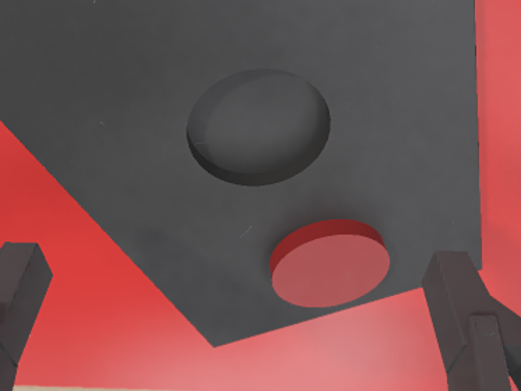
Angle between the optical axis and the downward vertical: 45°
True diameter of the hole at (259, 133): 5cm
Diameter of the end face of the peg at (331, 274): 5cm
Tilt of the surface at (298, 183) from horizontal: 1°
